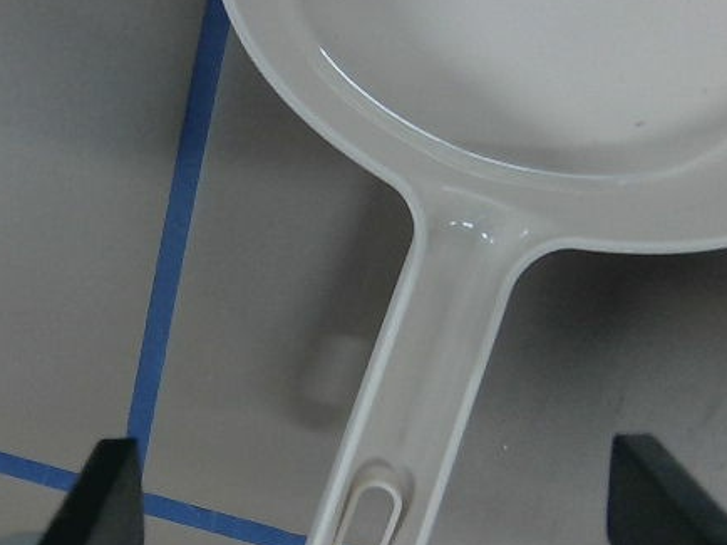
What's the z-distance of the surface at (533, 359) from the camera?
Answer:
29.7 cm or so.
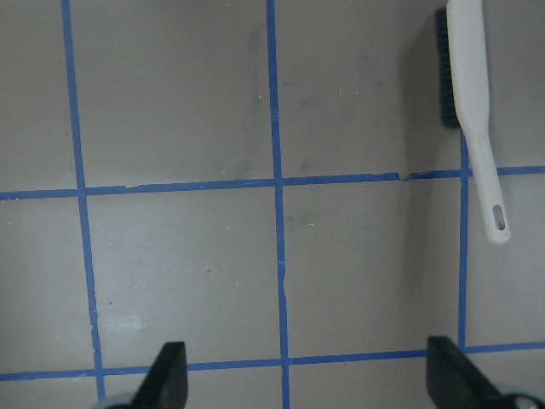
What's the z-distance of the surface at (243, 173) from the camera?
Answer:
49.4 cm or so.
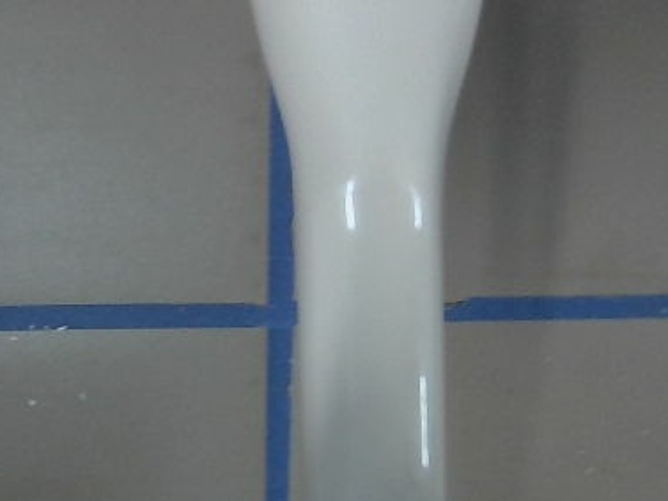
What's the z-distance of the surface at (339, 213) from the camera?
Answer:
12.7 cm or so.
